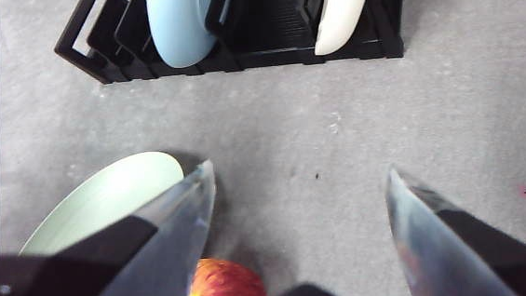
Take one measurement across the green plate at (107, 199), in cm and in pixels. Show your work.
Physical span ≈ 18.1 cm
Edges: (21, 250), (171, 156)
Apparent span = √((171 - 21)² + (250 - 156)²) = 177 px
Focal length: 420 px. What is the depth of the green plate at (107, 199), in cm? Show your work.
Distance from the camera = focal length · physical span / apparent span = 420 · 18.1 / 177 = 42.9 cm
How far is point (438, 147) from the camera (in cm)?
32.9
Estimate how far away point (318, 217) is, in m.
0.344
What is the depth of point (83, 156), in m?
0.506
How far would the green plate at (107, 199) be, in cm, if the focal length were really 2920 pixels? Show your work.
Distance from the camera = focal length · physical span / apparent span = 2920 · 18.1 / 177 = 298.6 cm
